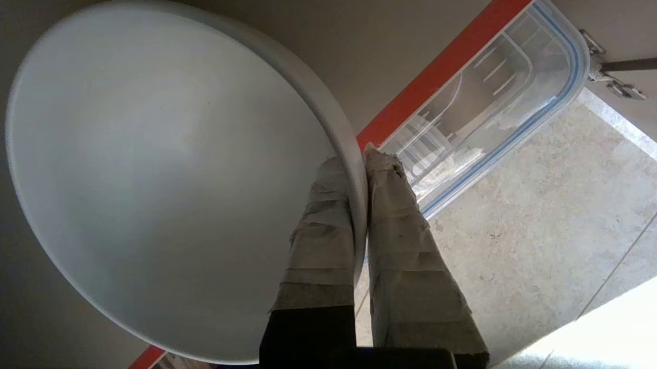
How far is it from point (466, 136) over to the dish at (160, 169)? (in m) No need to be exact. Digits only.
0.26
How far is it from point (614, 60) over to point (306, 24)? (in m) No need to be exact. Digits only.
0.36
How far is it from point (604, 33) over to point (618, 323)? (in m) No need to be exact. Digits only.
0.52
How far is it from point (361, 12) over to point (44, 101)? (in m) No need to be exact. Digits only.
0.11
